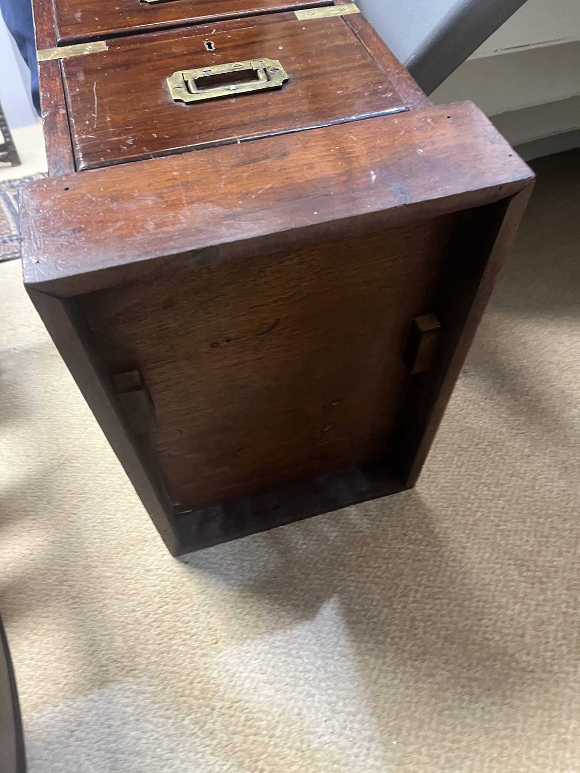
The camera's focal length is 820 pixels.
In actual size, the bigger of the drawer front @ (220, 88) and the brass drawer handle plate @ (226, 80) is the drawer front.
The distance from the camera to the brass drawer handle plate @ (226, 80) is 71.9 centimeters.
The distance from the camera to the drawer front @ (220, 88) comes out to 70.1 centimeters.
The real-world distance between the drawer front @ (220, 88) and the brass drawer handle plate @ (226, 80) is approximately 2.3 centimeters.
